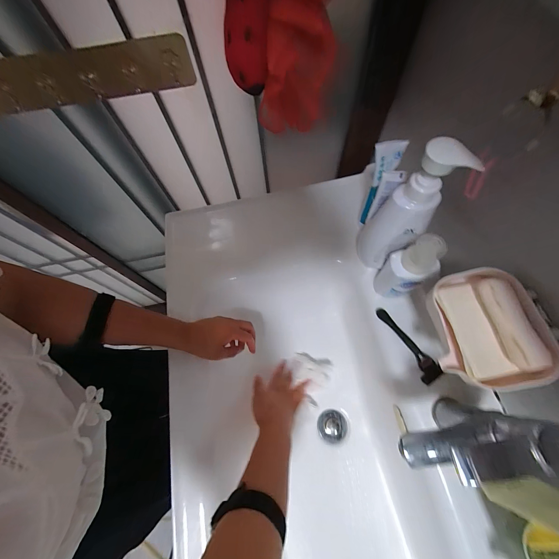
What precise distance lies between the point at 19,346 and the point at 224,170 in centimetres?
41.7

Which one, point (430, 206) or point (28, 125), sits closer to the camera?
point (430, 206)

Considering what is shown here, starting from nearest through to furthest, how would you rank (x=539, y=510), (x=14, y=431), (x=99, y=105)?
(x=14, y=431)
(x=539, y=510)
(x=99, y=105)

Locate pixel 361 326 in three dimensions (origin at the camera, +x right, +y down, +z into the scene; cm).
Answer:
(18.0, 10.4, 53.4)

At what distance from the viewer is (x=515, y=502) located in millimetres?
273

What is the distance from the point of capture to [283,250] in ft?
2.085

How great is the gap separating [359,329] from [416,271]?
0.224m

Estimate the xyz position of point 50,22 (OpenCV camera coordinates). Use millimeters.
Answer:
(-268, -301, 285)

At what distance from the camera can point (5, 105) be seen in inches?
13.47

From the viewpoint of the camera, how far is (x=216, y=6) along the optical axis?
0.247 metres

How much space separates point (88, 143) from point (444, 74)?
2.206 feet

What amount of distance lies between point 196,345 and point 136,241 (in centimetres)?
42.8

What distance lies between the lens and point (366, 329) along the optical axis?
20.78 inches

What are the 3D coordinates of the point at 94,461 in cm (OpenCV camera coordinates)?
(-21.5, 21.2, 28.3)

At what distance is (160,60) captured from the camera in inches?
13.19

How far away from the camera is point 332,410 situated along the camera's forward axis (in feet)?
1.693

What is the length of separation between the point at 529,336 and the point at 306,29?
42.2cm

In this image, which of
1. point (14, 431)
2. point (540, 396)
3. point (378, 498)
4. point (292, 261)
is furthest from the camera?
point (292, 261)

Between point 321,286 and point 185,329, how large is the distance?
1.069ft

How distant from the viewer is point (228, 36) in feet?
0.874

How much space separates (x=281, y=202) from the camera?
1.860 ft

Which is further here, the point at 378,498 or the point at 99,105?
the point at 378,498

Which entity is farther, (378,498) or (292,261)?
(292,261)
